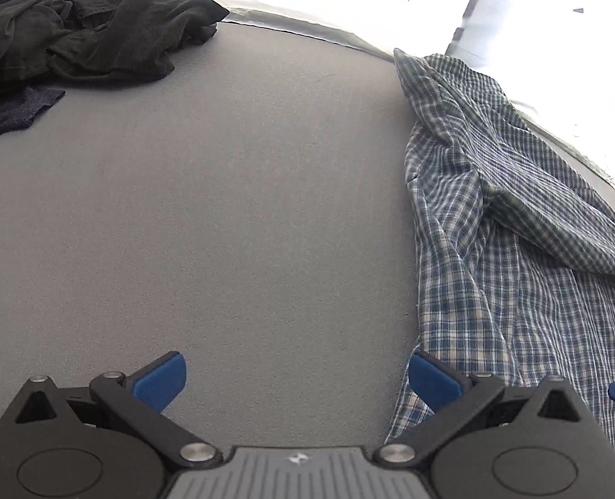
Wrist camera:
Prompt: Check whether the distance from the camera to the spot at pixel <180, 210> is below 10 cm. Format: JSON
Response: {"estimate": false}

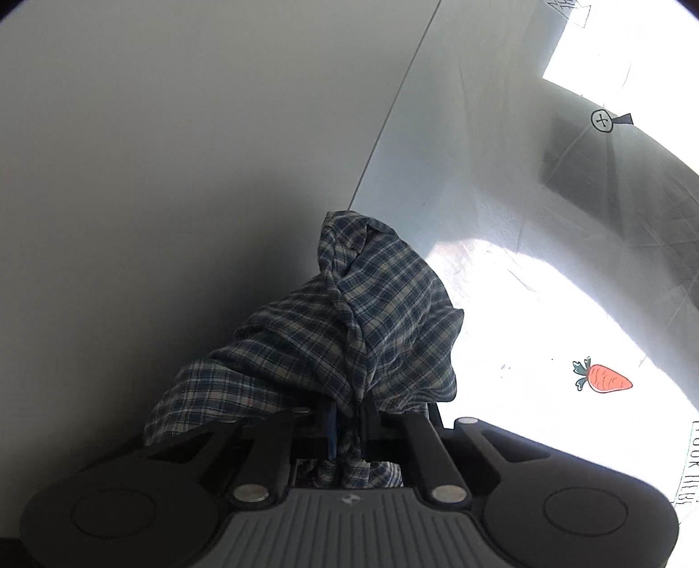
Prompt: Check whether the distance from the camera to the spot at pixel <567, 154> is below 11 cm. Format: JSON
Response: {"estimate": false}

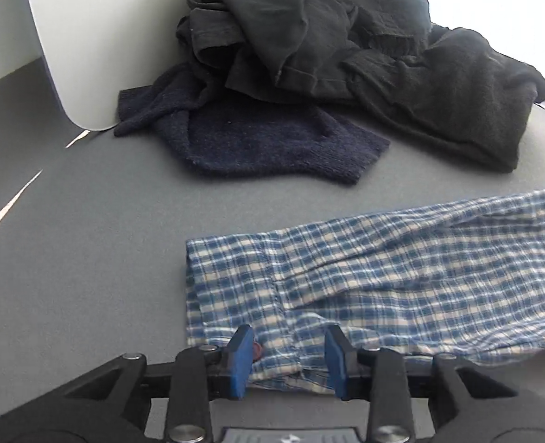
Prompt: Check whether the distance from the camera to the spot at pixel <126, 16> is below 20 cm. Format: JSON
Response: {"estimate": false}

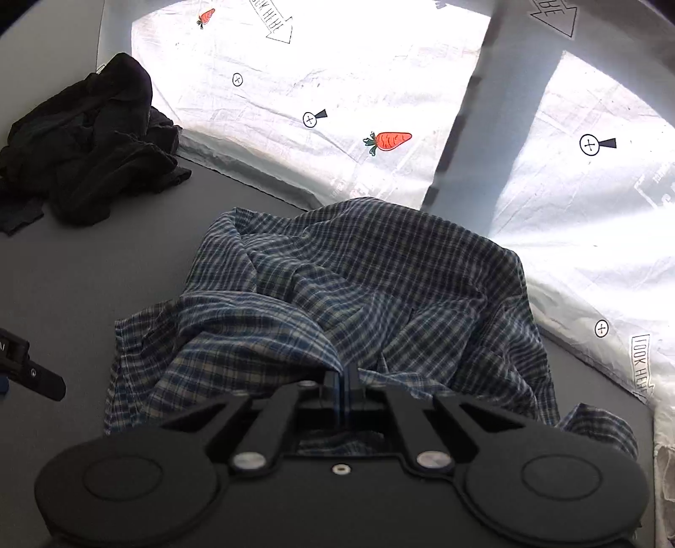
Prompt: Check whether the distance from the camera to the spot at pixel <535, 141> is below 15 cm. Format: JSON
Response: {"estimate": false}

